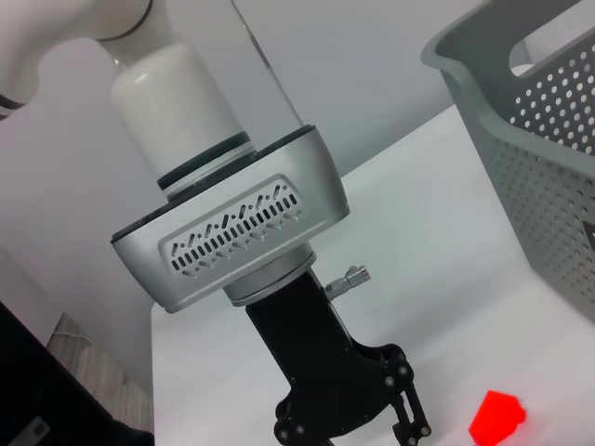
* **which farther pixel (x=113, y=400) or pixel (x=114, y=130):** pixel (x=113, y=400)
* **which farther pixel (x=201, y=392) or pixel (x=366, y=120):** pixel (x=366, y=120)
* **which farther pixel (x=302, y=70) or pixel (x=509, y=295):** pixel (x=302, y=70)
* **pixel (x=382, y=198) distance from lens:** 65.1 cm
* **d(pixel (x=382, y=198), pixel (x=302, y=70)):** 20.1 cm
